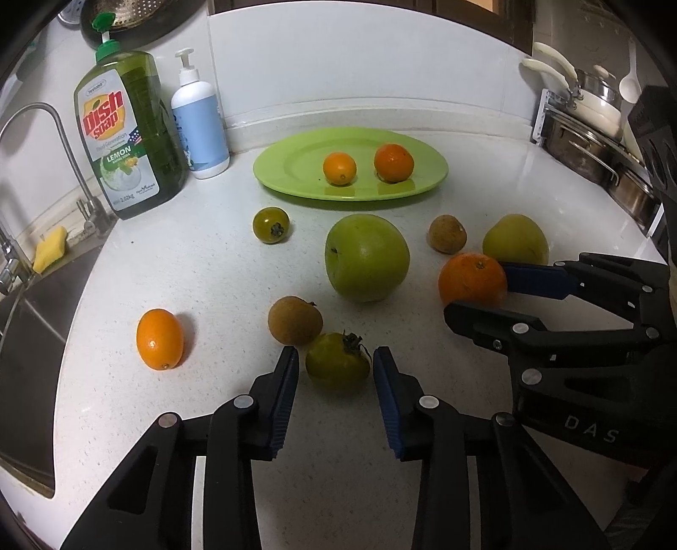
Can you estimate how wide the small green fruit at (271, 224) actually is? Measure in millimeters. That'd be about 28 millimeters.
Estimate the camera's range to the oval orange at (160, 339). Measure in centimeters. Close to 11.5 centimeters.
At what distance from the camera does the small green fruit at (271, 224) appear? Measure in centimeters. It's about 18.0 centimeters away.
